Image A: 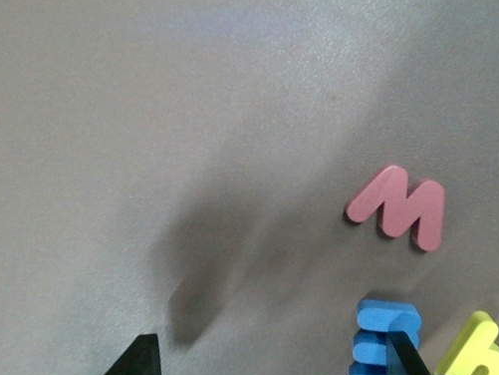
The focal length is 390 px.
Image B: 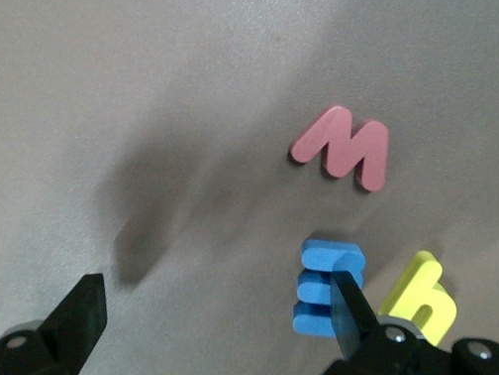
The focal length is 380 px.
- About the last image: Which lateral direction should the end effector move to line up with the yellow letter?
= right
